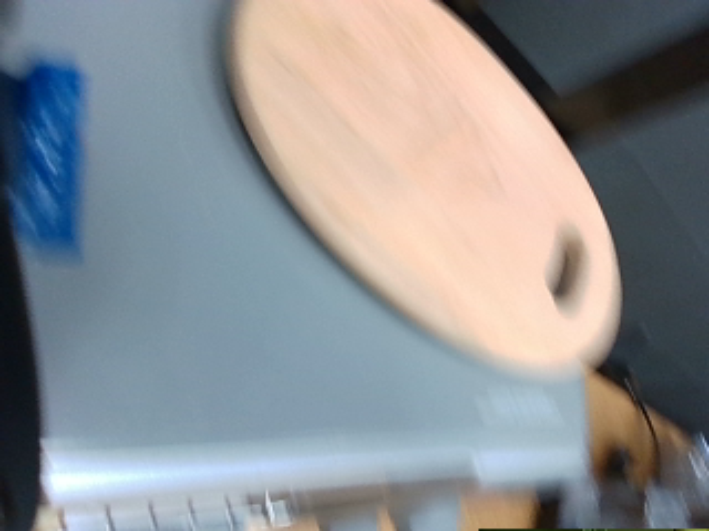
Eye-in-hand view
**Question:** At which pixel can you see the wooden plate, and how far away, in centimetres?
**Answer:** (x=422, y=167), 24.6cm

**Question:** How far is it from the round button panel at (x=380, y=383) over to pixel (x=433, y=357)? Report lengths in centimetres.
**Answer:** Round button panel not found.

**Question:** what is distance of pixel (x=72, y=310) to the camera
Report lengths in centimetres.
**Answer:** 17.5

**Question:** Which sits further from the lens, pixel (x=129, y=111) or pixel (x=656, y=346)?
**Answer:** pixel (x=656, y=346)

